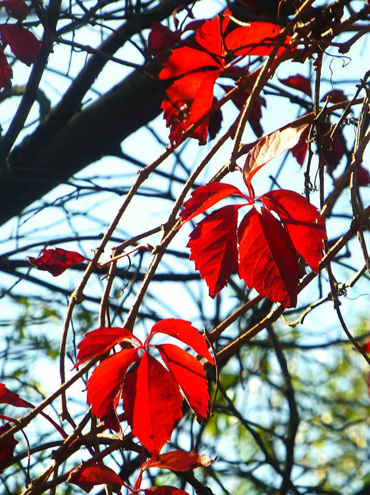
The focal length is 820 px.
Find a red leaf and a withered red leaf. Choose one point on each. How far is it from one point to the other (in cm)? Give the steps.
Red leaf: at (151, 403), depth ≈ 64.9 cm
Withered red leaf: at (267, 257), depth ≈ 64.0 cm
Difference across the image ≈ 14.6 cm
Depth difference = 64.9 - 64.0 = 0.9 cm
Distance = √(difference across the image² + depth difference²) = √(14.6² + 0.9²) = 14.6 cm
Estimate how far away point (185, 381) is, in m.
0.660
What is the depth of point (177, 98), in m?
0.757
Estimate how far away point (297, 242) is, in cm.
63.9
